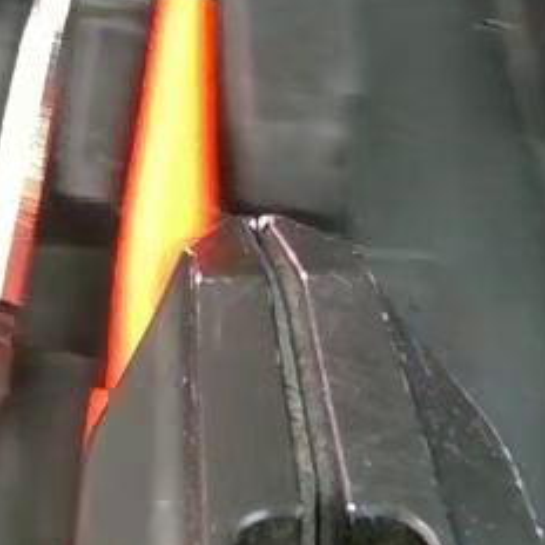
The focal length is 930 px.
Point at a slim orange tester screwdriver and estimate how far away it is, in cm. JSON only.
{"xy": [165, 165], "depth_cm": 11.8}
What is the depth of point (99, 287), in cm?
12.4
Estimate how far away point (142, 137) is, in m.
0.12
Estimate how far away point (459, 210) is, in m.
0.14
